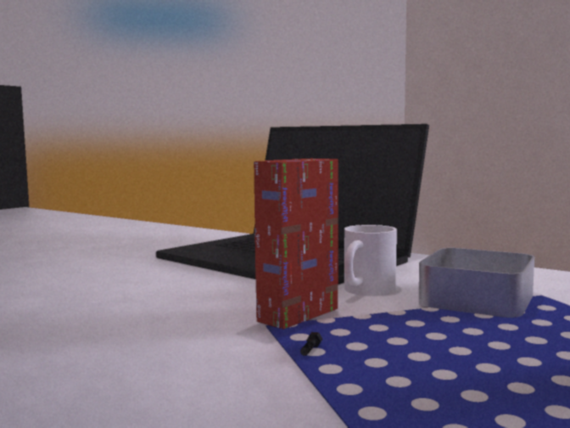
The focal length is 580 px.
<question>How far off is the spot at pixel column 289, row 244 from whoever took this picture (meters)? A rough figure will do.</question>
<answer>Roughly 0.59 meters.</answer>
<question>Measure how far the mug at column 370, row 260 and the box at column 296, row 239 are from each other. (in meters) A rough figure will do.</question>
<answer>Roughly 0.15 meters.</answer>
<question>between the tray at column 477, row 284 and the bolt at column 311, row 343 which is further from camera</question>
<answer>The tray.</answer>
